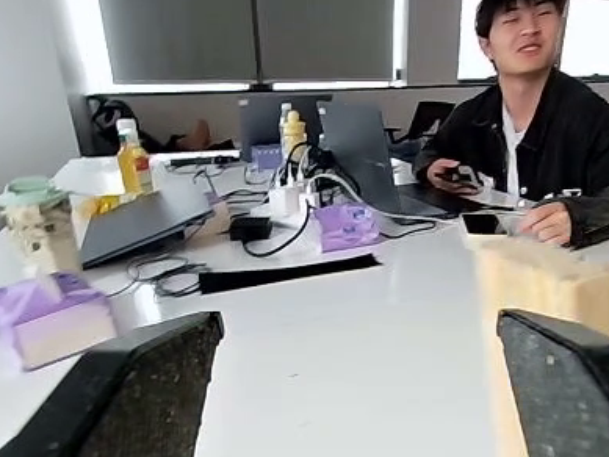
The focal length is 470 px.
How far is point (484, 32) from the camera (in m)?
0.998
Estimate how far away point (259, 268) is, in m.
0.793
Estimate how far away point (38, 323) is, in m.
0.499
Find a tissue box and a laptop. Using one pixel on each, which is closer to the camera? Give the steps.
Tissue box: pixel (52, 316), depth ≈ 50.5 cm
Laptop: pixel (351, 155), depth ≈ 100.4 cm
Depths: 50.5 < 100.4
Closer: tissue box
